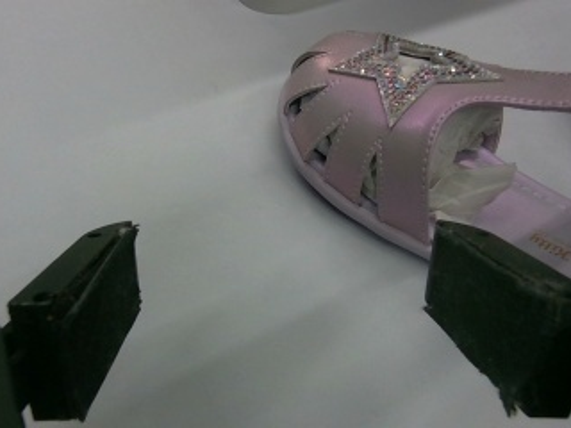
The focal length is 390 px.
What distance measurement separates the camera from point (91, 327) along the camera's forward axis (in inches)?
2.69

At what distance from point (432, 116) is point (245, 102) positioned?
92 mm

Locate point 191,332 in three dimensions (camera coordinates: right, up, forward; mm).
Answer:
(-30, -38, 123)

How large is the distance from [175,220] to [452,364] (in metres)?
0.11

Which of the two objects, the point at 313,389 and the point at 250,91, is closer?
the point at 313,389

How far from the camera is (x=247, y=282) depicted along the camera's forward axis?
13.5 centimetres

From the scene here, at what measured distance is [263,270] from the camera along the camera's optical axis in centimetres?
13.9

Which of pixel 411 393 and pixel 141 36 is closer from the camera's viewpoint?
pixel 411 393

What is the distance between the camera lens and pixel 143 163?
0.16m

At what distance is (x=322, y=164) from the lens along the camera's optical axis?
0.15 meters

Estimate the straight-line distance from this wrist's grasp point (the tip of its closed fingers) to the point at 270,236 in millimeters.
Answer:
33

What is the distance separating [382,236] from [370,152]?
3.3cm

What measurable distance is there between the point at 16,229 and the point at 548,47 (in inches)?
11.51

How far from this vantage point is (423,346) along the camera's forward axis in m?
0.13

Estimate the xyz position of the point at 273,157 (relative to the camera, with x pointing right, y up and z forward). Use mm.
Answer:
(-5, 24, 167)

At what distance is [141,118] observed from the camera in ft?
0.56

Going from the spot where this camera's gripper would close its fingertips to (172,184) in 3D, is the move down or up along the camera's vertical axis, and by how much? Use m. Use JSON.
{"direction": "up", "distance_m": 0.019}

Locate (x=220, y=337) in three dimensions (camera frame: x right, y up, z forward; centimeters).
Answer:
(-2.1, -4.0, 12.4)

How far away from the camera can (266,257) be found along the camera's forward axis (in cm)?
14.2

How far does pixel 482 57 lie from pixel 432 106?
0.438 feet

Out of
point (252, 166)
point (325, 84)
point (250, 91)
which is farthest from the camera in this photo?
point (250, 91)

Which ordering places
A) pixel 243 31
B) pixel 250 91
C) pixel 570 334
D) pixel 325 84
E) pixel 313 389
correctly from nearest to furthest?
pixel 570 334 → pixel 313 389 → pixel 325 84 → pixel 250 91 → pixel 243 31

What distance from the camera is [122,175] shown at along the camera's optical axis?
5.98 inches

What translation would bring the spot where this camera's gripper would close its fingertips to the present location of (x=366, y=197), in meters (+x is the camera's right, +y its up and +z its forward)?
(0.029, 0.014, 0.030)

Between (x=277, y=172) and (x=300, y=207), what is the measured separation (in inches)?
0.77

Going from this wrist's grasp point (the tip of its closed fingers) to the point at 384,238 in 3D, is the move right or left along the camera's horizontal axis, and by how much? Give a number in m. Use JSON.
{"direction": "right", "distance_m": 0.036}

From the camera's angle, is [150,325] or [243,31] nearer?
[150,325]
